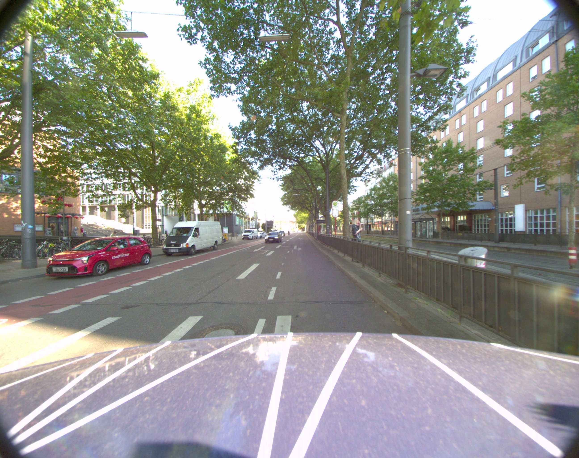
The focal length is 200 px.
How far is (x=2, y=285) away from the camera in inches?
269

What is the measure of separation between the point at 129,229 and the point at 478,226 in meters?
76.3

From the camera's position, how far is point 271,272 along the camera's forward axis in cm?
822

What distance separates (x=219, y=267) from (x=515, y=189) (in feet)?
68.8

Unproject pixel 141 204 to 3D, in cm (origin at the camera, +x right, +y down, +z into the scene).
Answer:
(-1930, -343, 2638)

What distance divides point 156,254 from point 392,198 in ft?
113

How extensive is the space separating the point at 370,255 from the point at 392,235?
3390cm

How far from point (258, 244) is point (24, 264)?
58.4 feet

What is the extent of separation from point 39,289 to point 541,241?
26609 millimetres

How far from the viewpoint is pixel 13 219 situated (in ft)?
85.7

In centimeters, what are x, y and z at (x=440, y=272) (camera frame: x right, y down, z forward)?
(235, 65, 319)

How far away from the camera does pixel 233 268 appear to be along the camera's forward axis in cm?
922

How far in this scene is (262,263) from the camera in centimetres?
1033

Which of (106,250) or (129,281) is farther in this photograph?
(106,250)

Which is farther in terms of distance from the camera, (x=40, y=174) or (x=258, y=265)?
(x=40, y=174)

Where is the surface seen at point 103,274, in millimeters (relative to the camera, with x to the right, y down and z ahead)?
(-7261, 1689, 7904)

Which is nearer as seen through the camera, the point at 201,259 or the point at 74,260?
the point at 74,260

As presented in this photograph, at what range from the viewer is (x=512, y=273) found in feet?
25.1

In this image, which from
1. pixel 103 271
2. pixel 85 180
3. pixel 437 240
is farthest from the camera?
pixel 437 240

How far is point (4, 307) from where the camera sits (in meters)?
5.02

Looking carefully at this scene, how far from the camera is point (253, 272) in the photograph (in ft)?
26.5

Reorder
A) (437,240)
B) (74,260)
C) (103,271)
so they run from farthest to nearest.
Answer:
(437,240) → (103,271) → (74,260)

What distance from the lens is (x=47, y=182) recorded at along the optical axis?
1159 cm
